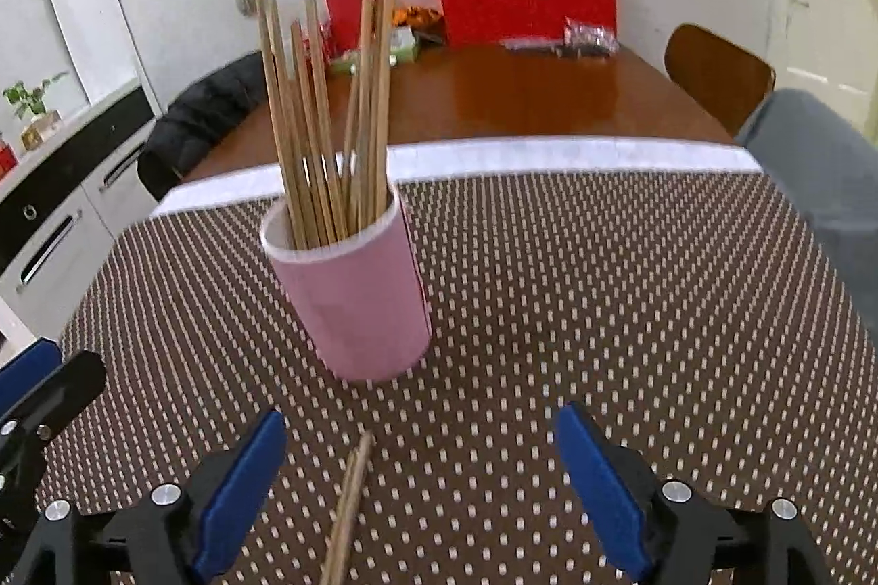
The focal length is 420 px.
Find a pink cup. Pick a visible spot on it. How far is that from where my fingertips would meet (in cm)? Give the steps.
Where the fingertips would meet: at (425, 413), depth ~ 12.9 cm
Pink cup: at (357, 295), depth ~ 21.1 cm
Forward = object depth - fingertip depth = 21.1 - 12.9 = 8.2 cm
Right of the fingertips ~ -3.4 cm
Down from the fingertips ~ -3.8 cm
Straight-line distance = sqrt(forward**2 + right**2 + down**2) = sqrt(8.2**2 + (-3.4)**2 + (-3.8)**2) = 9.7 cm
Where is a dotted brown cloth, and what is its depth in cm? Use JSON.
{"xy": [680, 304], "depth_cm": 25.7}
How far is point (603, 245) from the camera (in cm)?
31.3
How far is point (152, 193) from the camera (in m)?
0.691
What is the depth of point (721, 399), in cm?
20.5
